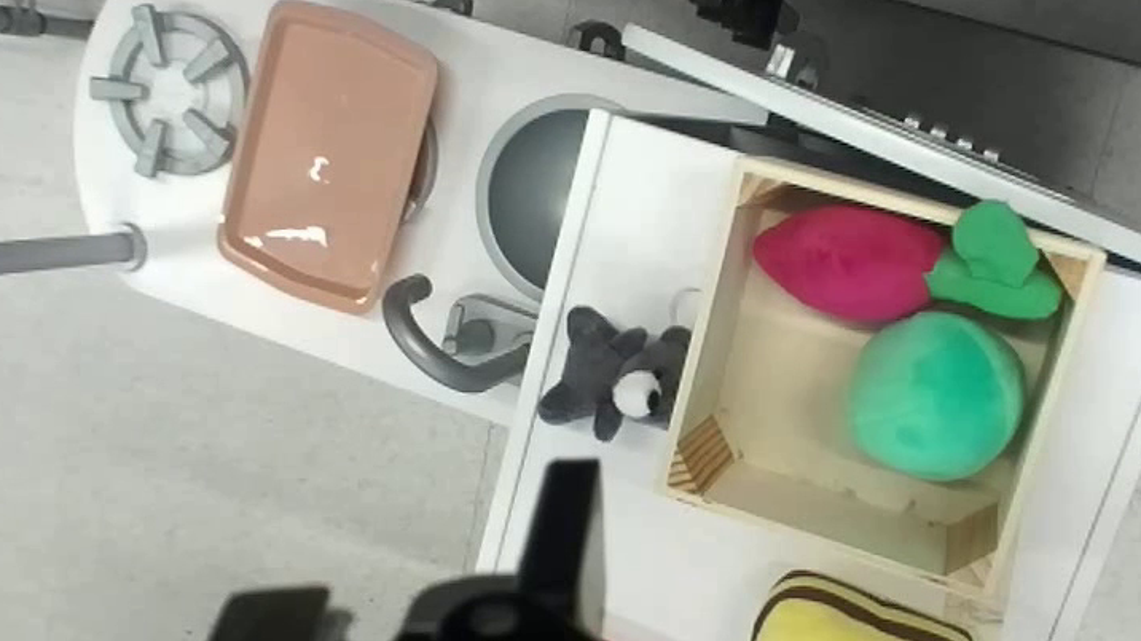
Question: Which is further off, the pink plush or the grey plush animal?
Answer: I think the grey plush animal.

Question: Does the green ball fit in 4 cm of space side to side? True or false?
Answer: false

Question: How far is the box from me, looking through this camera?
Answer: Somewhere near 49.3 cm.

